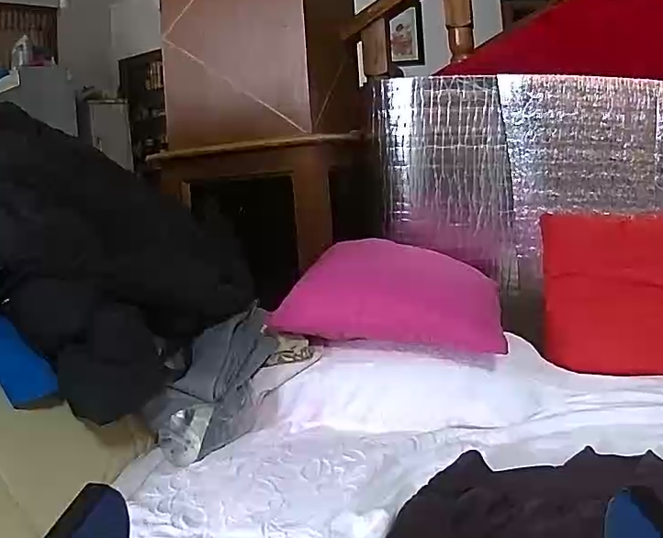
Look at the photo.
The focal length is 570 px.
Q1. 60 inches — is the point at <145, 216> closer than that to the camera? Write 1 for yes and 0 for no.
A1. 1

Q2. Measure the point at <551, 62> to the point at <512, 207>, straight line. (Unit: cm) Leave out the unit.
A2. 34.9

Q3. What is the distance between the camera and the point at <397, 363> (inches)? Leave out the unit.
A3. 36.1

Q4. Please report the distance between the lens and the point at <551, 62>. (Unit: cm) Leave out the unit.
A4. 113.9

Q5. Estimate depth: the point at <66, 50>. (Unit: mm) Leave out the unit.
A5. 4367

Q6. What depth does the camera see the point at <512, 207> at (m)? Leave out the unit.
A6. 1.253

